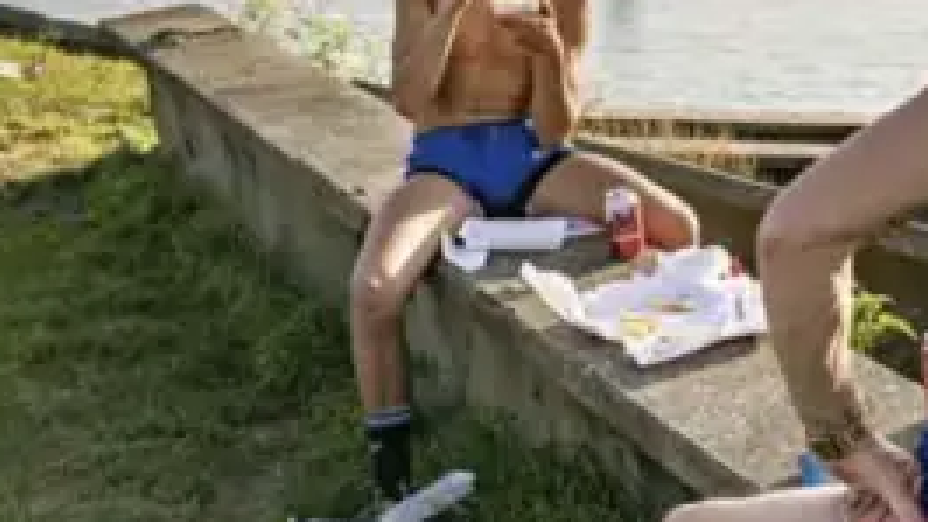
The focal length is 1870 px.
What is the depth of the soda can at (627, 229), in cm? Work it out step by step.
Opposite edges: (620, 187), (629, 261)
Actual size ≈ 19.4 cm
Size in the image = √((629 − 620)² + (261 − 187)²) = 75 px
Distance = focal length × actual size ÷ size in the image = 1870 × 19.4 ÷ 75 = 483.7 cm
